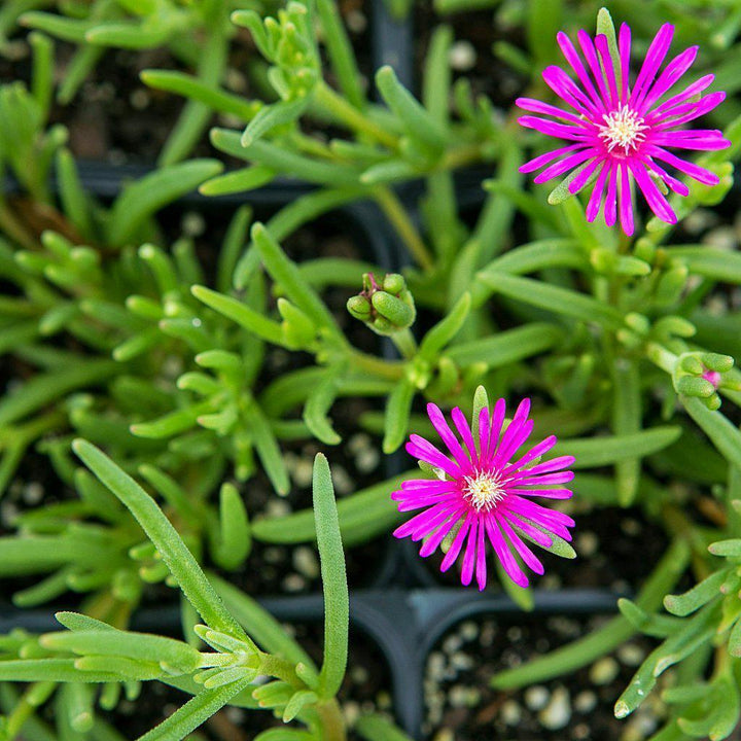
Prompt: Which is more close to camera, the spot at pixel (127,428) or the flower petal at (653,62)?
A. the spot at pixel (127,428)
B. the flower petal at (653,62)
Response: B.

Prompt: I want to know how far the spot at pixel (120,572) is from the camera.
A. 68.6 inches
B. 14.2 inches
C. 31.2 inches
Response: B.

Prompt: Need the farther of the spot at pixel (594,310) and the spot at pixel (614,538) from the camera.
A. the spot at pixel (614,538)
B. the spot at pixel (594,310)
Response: A.

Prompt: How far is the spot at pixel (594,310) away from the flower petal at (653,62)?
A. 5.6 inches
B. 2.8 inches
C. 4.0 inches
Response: B.

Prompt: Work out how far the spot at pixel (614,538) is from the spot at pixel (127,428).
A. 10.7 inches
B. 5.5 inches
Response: B.

